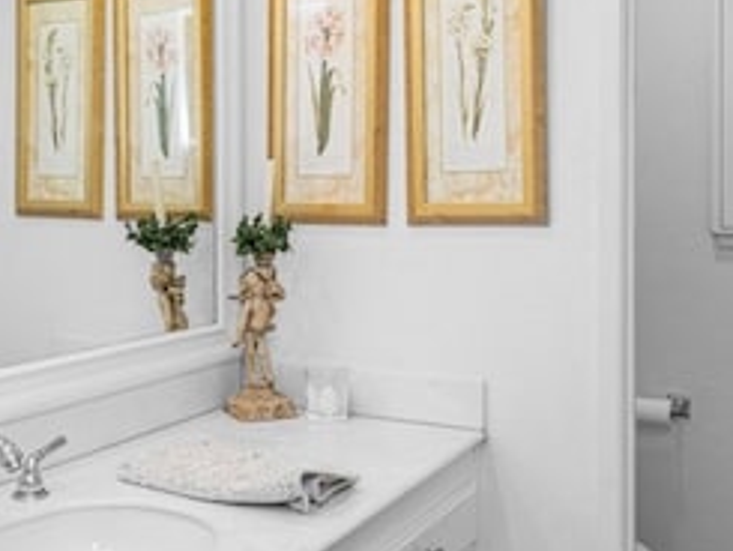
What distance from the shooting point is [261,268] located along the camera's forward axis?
2.04 meters

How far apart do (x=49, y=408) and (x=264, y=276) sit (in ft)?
1.86

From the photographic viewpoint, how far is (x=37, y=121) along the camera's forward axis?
1.75 meters

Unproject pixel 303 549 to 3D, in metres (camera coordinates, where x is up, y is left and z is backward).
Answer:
(-0.36, 0.09, -1.27)

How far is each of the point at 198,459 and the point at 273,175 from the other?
772 mm

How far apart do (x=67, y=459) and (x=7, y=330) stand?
0.25 metres

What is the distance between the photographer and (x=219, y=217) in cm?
215

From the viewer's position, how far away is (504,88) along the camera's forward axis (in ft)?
6.29

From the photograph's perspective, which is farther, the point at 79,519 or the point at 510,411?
the point at 510,411

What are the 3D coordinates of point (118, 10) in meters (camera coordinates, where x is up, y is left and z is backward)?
(0.55, 0.52, -1.96)

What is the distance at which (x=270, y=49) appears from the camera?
2.14 metres

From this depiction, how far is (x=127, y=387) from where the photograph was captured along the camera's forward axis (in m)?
1.82

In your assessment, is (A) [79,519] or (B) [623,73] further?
(B) [623,73]

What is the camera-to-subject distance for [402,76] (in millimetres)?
2026

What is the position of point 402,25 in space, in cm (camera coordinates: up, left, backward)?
(52, -7, -201)

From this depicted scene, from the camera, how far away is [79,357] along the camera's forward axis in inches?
69.2

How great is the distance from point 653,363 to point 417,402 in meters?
1.20

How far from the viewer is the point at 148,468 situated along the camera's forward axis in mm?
1570

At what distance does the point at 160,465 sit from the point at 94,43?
872 mm

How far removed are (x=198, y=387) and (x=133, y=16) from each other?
80cm
